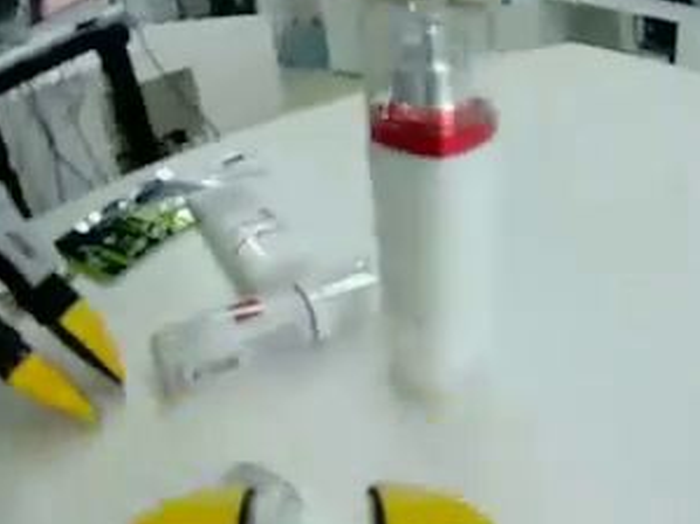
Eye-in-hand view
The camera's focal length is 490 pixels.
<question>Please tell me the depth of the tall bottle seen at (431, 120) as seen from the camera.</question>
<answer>14.8 cm.</answer>
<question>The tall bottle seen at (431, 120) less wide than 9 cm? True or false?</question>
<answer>True.</answer>
